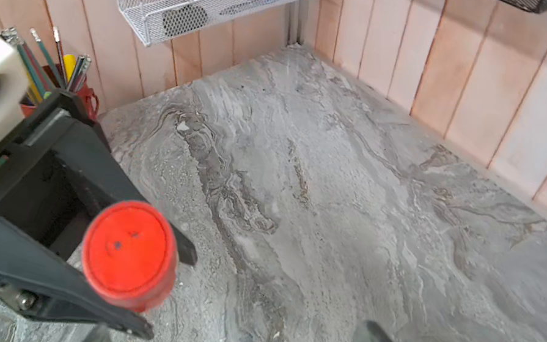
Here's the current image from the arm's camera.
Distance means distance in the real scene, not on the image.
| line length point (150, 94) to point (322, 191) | 393 millimeters |
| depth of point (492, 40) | 547 millimeters |
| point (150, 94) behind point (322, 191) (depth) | 198 millimeters |
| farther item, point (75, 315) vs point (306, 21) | point (306, 21) |
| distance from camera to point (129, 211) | 153 millimeters |
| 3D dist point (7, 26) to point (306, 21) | 540 millimeters |
